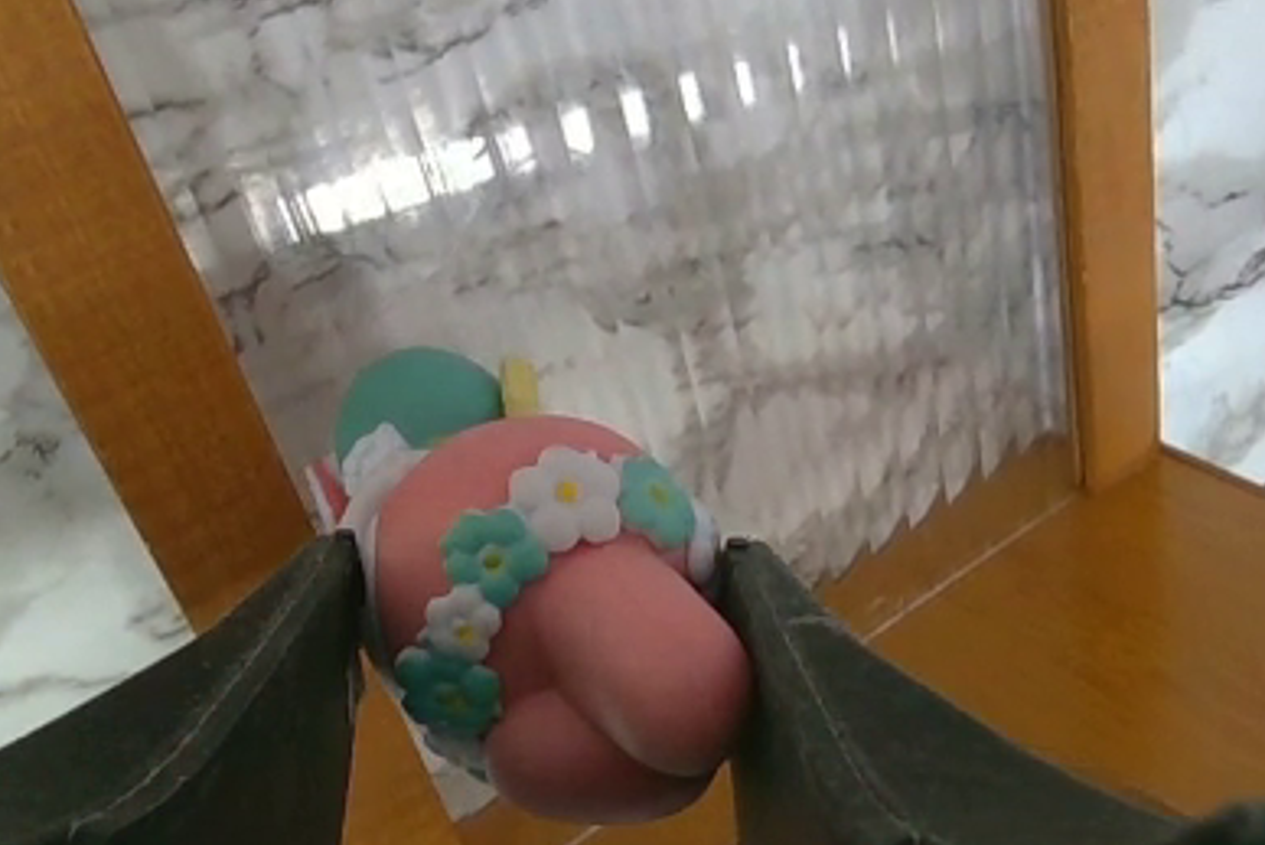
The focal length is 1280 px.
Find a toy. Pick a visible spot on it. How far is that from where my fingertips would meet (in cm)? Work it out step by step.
Where the fingertips would meet: pixel (544, 575), depth ~ 14.9 cm
Toy: pixel (559, 650), depth ~ 12.5 cm
Ahead = object depth - fingertip depth = 12.5 - 14.9 = -2.4 cm
Right of the fingertips ~ 0.2 cm
Down from the fingertips ~ 0.4 cm
Straight-line distance = sqrt(ahead**2 + right**2 + down**2) = sqrt((-2.4)**2 + 0.2**2 + 0.4**2) = 2.4 cm
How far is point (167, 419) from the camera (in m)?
0.155
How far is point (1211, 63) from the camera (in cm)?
27.6
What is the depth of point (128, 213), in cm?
14.4
